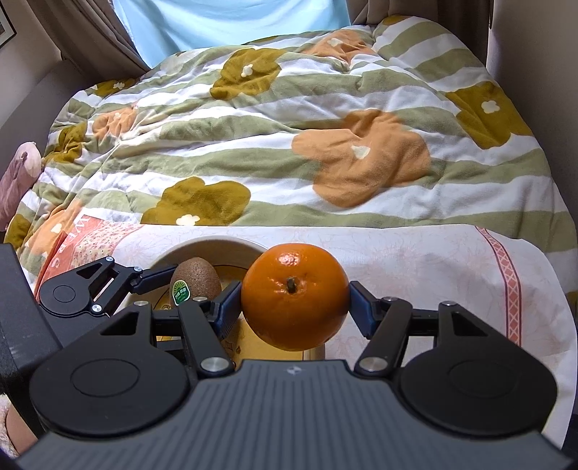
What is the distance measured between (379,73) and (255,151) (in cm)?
36.9

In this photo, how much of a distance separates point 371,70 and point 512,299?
2.040ft

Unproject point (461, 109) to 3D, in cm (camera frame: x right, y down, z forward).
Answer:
(41.4, -27.8, 52.1)

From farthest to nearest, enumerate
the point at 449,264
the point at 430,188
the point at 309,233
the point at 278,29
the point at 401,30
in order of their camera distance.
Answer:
1. the point at 278,29
2. the point at 401,30
3. the point at 430,188
4. the point at 309,233
5. the point at 449,264

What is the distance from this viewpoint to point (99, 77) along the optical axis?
1092 mm

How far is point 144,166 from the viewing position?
70.1 cm

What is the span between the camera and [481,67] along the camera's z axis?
0.540m

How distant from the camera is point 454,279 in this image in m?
0.201

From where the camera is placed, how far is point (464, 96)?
0.543 metres

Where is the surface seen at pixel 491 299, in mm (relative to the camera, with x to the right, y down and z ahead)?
(171, 66, 179)

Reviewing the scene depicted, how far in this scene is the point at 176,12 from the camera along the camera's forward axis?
0.964 metres

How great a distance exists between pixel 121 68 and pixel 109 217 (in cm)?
105.7

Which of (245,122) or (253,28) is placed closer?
(245,122)

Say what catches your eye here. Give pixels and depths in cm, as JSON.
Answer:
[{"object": "orange", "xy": [294, 297], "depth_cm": 11.5}]

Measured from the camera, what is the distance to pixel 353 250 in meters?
0.244

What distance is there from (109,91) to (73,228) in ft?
3.601

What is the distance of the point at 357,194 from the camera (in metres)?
0.480

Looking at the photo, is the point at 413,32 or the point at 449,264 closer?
the point at 449,264
